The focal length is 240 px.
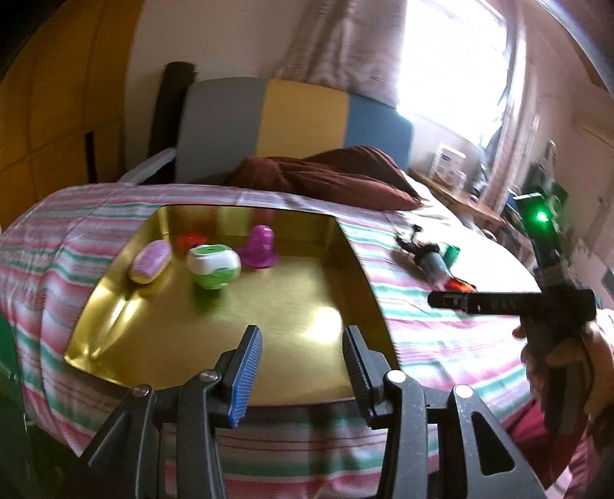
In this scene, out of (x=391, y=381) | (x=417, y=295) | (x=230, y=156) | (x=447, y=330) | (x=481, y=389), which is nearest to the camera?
(x=391, y=381)

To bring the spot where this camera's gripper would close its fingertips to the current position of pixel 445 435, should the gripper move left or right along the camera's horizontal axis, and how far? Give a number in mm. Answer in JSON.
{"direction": "right", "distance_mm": 45}

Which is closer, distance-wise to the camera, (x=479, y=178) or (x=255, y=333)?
(x=255, y=333)

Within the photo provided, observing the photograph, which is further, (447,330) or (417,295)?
(417,295)

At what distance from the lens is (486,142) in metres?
1.173

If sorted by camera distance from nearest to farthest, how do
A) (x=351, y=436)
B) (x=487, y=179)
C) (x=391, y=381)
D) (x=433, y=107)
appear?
(x=391, y=381) → (x=351, y=436) → (x=433, y=107) → (x=487, y=179)

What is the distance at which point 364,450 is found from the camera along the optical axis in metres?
0.149

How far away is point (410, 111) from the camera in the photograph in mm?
1118

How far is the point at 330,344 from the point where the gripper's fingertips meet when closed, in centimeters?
11.8

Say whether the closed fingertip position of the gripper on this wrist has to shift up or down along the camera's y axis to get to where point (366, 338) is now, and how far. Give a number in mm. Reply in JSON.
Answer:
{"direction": "down", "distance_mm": 36}

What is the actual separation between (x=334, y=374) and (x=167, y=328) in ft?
0.569

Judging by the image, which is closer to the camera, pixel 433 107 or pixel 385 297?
pixel 385 297

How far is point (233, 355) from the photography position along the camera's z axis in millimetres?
88

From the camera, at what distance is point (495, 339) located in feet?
0.912

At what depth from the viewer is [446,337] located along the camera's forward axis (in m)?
0.267

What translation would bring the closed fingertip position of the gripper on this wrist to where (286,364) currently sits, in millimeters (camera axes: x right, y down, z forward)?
(-14, 56, 77)

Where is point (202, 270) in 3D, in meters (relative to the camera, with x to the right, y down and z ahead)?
(-0.097, 0.003, 0.217)

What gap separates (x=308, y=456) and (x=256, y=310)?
16.0 cm

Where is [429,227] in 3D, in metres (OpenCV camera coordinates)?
(0.353, -0.112, 0.581)

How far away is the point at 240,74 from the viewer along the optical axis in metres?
0.890

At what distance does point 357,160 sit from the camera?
680 mm

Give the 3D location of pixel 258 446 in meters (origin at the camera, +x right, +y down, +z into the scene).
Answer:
(-0.033, 0.138, 0.142)

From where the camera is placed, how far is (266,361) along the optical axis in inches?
8.17

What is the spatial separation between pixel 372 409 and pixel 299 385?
0.146m

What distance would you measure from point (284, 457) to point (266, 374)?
0.259 feet

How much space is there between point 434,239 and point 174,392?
60.8 cm

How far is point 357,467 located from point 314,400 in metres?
0.074
